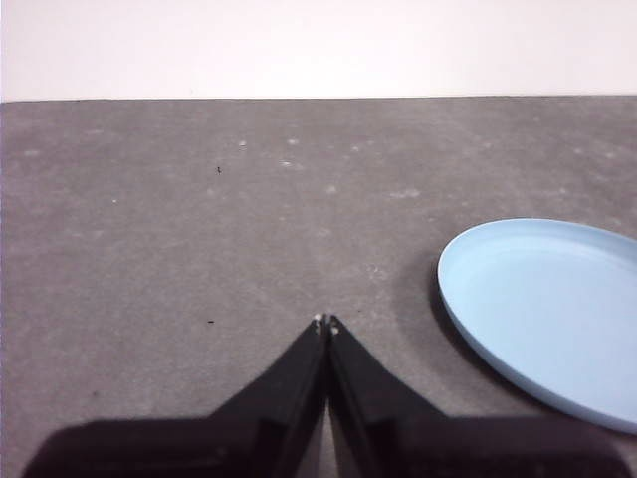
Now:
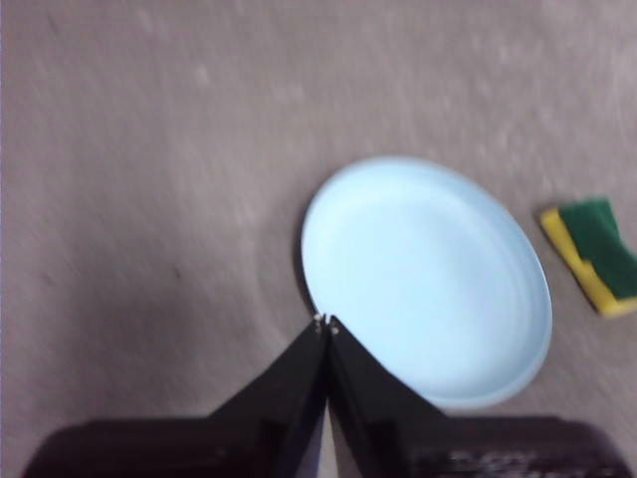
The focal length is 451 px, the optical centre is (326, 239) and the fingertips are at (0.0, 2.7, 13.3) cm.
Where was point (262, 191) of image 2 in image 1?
[392, 259]
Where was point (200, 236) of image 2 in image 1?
[339, 291]
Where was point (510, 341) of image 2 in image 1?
out of view
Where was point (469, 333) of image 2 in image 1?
out of view
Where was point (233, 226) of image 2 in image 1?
[369, 284]
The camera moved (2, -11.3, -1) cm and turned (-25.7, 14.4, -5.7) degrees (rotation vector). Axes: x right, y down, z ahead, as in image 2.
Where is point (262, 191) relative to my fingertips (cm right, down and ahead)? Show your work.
In image 1: (392, 259)
Lens distortion: small
Without the rotation = (392, 259) rotated by (25.7, -14.4, 5.7) degrees = (285, 47)
Parallax in y = 47 - 191 = -144 px
Pixels from centre = 47 - 239 = -192 px
Depth = (focal length * move down - pixels from centre * move ahead) / parallax = (451 * (-11.3) - (-192) * (-1)) / (-144) = (-5096.3 - 192) / (-144) = -5288.3 / (-144) = 36.7 cm
Right of the camera = (x - centre x) * depth / focal length = (262 - 326) * 36.7 / 451 = -5.2 cm
Down from the camera = (y - centre y) * depth / focal length = (191 - 239) * 36.7 / 451 = -3.9 cm
From the fingertips = (right, down, depth) - fingertips = (-5.2, -3.9, 36.7) - (0.0, 2.7, 13.3) = (-5.2, -6.6, 23.4) cm
Between the fingers? no
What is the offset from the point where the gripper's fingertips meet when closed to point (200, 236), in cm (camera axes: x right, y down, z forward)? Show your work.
In image 1: (339, 291)
Lens distortion: small
Without the rotation = (339, 291) rotated by (25.7, -14.4, 5.7) degrees = (225, 75)
Parallax in y = 75 - 236 = -161 px
Pixels from centre = 75 - 239 = -164 px
Depth = (focal length * move down - pixels from centre * move ahead) / parallax = (451 * (-11.3) - (-164) * (-1)) / (-161) = (-5096.3 - 164) / (-161) = -5260.3 / (-161) = 32.7 cm
Right of the camera = (x - centre x) * depth / focal length = (200 - 326) * 32.7 / 451 = -9.1 cm
Down from the camera = (y - centre y) * depth / focal length = (236 - 239) * 32.7 / 451 = -0.2 cm
From the fingertips = (right, down, depth) - fingertips = (-9.1, -0.2, 32.7) - (0.0, 2.7, 13.3) = (-9.1, -2.9, 19.4) cm
Between the fingers? no
